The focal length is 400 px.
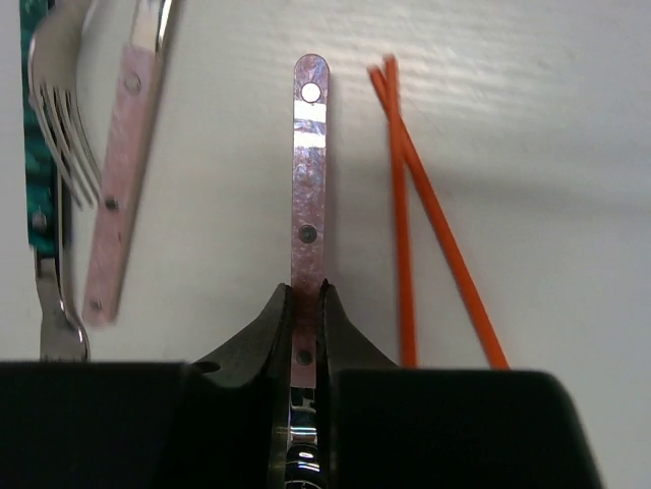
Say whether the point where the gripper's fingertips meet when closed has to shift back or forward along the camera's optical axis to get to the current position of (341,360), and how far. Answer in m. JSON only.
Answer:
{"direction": "back", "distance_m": 0.069}

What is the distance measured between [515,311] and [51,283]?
0.192m

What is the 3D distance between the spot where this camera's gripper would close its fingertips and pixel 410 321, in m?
0.042

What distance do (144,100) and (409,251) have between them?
11.2cm

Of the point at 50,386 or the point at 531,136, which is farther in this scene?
the point at 531,136

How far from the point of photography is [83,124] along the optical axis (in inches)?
6.07

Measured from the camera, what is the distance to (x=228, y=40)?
14.1 cm

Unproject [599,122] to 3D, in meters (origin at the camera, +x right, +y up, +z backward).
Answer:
(0.093, 0.043, -0.134)

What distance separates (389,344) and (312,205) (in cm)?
6.7

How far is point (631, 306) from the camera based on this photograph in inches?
5.82

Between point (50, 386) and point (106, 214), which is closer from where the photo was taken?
point (50, 386)

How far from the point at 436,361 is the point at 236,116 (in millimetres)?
124

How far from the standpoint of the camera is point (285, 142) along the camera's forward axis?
0.148 meters

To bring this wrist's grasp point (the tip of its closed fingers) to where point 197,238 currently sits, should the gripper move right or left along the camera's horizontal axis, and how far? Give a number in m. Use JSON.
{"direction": "left", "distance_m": 0.046}

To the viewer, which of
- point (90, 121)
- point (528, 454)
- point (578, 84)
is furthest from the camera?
point (90, 121)

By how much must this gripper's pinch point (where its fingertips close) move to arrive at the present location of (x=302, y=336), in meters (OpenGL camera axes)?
(-0.002, -0.013, 0.010)

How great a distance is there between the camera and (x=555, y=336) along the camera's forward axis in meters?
0.154

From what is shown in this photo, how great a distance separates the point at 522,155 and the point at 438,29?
0.052 meters

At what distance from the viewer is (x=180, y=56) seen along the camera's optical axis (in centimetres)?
14.5

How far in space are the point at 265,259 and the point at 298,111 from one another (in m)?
0.059

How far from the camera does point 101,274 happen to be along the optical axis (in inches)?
6.43

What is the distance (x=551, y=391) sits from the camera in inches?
1.30

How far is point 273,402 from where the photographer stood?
0.229ft

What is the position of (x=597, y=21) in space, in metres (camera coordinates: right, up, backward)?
(0.088, 0.074, -0.127)

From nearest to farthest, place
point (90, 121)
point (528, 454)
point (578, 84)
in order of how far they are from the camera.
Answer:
point (528, 454)
point (578, 84)
point (90, 121)

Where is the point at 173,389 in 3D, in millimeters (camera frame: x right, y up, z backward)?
(-13, -12, -34)

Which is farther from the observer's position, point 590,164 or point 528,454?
point 590,164
